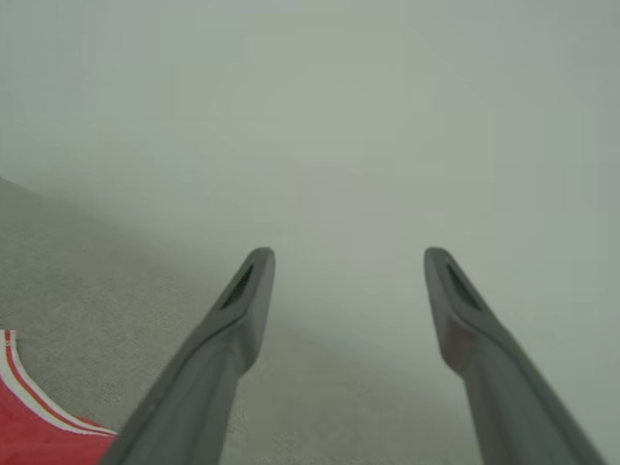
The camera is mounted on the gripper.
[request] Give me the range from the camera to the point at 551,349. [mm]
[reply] It's about 470 millimeters away.
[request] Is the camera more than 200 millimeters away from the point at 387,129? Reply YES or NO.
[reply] YES
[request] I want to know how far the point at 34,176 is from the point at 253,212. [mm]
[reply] Approximately 529 millimeters.
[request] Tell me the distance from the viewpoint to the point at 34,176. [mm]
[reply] About 812 millimeters.
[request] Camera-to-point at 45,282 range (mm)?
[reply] 396 millimeters or so.
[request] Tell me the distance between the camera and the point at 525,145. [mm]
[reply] Close to 425 millimeters.
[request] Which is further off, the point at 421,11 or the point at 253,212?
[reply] The farther one is the point at 253,212.
